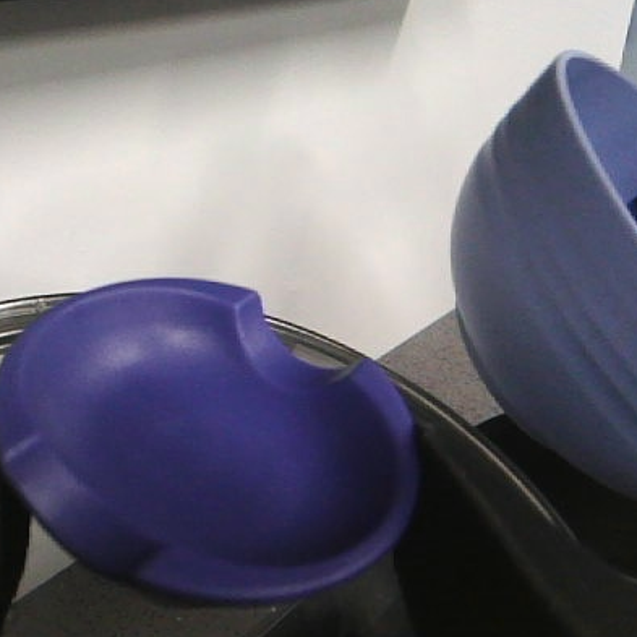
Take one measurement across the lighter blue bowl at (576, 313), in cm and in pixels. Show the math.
Actual size ≈ 12.0 cm
Edge pixels: (594, 59), (594, 477)
Size in the image = 477 - 59 = 418 px
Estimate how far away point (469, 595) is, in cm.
9.1
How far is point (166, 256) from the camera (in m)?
0.405
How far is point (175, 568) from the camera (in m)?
0.092
